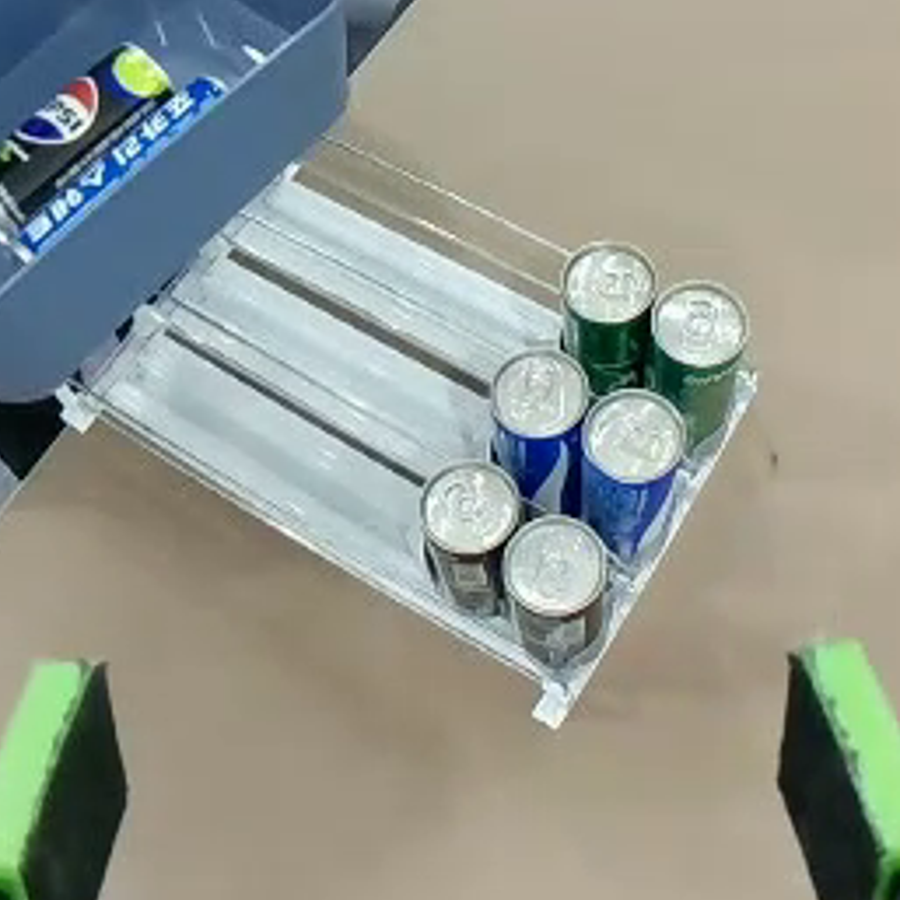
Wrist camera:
the spot where the green can located at (607, 274) is: what camera-relative move (left/right, up/down, forward/back) gets the blue can located at (632, 439) there?
Left by 6 mm, up by 82 mm, forward by 52 mm
Would you say the blue can located at (632, 439) is wider than 88 mm? Return a boolean.
False
